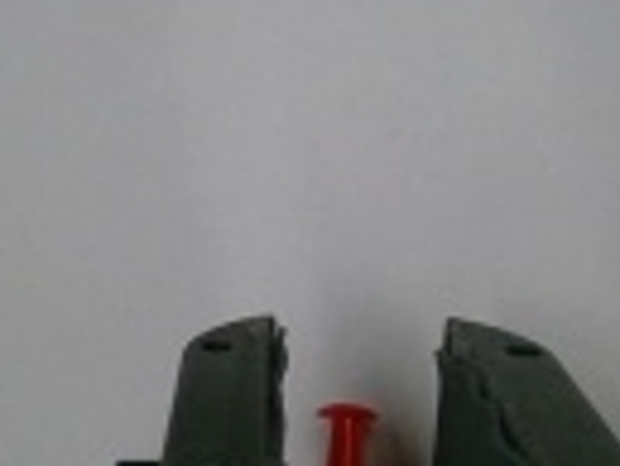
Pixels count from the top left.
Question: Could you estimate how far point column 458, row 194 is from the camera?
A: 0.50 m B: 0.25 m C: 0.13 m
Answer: C: 0.13 m

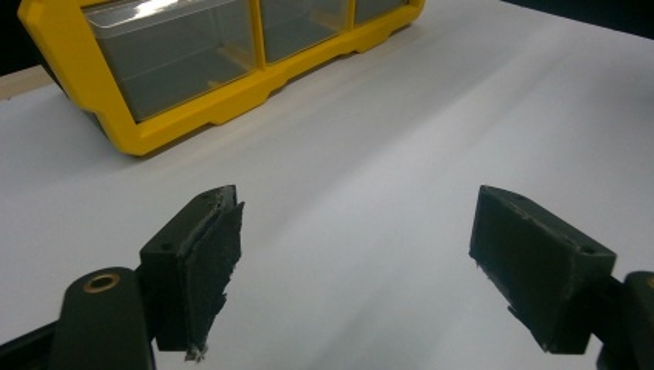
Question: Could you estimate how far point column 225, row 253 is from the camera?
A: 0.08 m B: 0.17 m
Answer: A: 0.08 m

